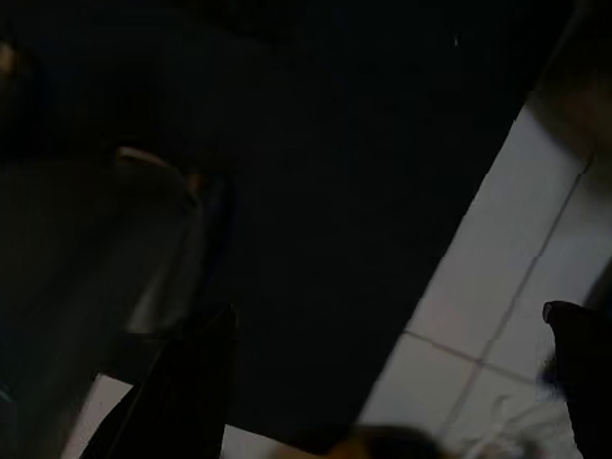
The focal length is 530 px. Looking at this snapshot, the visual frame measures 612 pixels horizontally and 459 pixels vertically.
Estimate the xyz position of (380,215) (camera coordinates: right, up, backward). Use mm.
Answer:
(91, 17, -625)

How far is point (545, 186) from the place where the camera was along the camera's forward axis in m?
0.630

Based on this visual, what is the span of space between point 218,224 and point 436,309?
29.0 cm

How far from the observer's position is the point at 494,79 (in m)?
0.598

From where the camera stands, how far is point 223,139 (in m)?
0.593

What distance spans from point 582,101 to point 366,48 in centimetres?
23.7

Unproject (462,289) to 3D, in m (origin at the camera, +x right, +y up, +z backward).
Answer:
(0.200, -0.076, -0.651)

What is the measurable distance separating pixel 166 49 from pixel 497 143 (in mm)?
393

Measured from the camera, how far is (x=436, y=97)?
599 millimetres

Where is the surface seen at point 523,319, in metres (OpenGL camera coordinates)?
(0.285, -0.117, -0.659)

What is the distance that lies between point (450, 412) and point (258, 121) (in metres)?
0.448

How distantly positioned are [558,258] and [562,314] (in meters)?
0.611

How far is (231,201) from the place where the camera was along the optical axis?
0.607 m

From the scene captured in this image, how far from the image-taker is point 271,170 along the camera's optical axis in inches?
23.75

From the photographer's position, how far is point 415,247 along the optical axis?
0.637 m

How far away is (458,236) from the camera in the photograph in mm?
636

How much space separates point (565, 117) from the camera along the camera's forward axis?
569 mm

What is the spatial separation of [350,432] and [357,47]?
47.9cm
